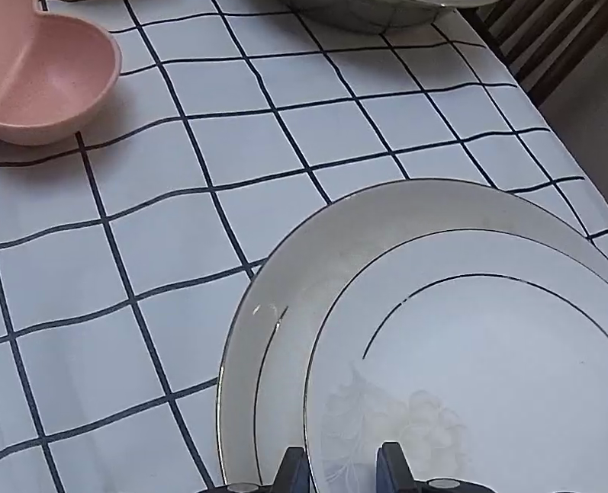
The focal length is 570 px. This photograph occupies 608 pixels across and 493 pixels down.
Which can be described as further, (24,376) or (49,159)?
(49,159)

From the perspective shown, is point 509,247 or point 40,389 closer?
point 40,389

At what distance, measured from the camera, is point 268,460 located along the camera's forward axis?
0.15m

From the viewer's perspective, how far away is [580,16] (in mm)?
807

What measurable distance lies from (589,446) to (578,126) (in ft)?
3.08

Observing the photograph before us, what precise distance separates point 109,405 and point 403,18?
25.6 centimetres

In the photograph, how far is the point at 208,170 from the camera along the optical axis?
239mm

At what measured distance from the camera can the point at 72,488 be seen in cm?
15.7

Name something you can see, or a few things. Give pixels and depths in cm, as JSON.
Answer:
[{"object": "checked tablecloth", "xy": [44, 271], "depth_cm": 19.5}, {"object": "small white plate", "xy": [503, 393], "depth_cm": 18.7}, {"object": "larger white plate", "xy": [273, 302], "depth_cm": 17.6}]

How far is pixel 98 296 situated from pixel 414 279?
113mm

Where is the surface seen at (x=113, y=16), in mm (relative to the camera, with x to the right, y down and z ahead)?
(-104, -127, 279)

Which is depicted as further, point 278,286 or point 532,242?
point 532,242

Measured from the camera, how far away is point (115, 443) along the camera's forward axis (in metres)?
0.17

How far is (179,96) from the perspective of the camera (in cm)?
25.7

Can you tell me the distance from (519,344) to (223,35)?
21.5cm

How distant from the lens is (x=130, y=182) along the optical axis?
0.23 meters

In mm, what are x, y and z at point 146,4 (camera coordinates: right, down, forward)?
(-89, -138, 291)

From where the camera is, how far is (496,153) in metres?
0.30
